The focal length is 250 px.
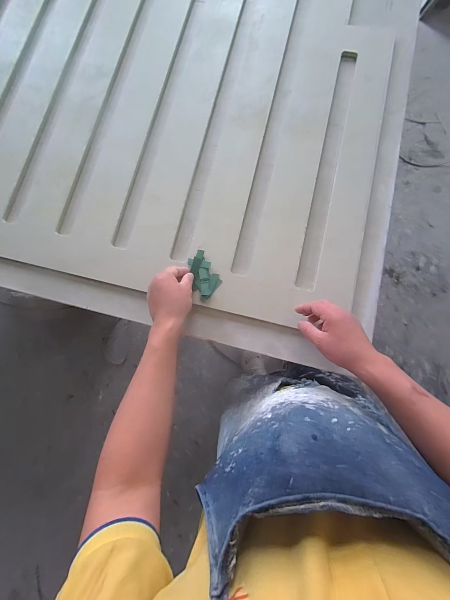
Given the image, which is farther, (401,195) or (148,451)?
(401,195)

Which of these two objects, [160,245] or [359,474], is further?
[160,245]

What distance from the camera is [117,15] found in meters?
0.625

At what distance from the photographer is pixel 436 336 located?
1.400 meters

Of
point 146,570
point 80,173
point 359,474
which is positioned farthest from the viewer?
point 80,173

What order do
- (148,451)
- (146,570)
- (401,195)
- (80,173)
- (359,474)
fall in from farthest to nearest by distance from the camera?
(401,195) → (80,173) → (148,451) → (146,570) → (359,474)

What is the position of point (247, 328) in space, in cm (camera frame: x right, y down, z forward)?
(4.8, 5.5, 53.4)

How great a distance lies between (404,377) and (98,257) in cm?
60.5

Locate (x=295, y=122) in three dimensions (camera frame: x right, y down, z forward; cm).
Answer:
(16.7, -42.4, 56.1)

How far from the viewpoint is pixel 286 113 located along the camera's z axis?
1.853 feet

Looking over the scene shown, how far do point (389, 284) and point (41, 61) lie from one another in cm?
171.6

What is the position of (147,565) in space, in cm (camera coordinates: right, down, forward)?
(-7.3, 24.7, 25.9)

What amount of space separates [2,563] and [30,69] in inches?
96.28

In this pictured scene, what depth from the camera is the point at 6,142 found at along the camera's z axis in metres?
0.593

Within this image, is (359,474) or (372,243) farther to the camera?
(372,243)

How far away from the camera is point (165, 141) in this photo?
1.816ft

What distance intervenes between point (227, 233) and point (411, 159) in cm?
160.6

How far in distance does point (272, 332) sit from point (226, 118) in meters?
0.508

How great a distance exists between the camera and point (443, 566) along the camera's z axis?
184 mm

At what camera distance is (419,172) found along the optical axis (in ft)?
4.738

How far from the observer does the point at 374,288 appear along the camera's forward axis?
51.9 cm

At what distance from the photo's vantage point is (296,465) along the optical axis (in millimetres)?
237

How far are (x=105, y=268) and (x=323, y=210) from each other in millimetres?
501
